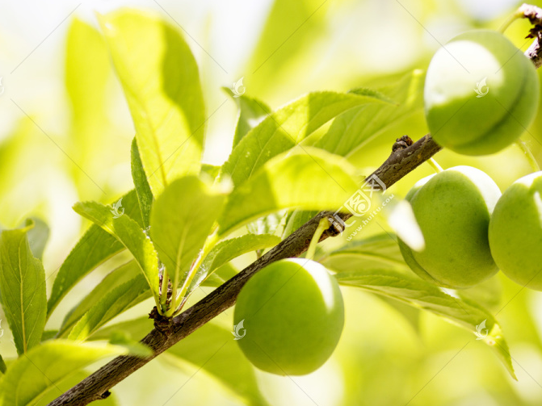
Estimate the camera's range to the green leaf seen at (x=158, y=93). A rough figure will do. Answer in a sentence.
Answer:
I'd estimate 0.20 meters.
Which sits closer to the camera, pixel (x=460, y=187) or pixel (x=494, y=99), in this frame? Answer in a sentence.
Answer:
The closer one is pixel (x=494, y=99).
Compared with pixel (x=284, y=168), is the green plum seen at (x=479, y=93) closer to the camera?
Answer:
no
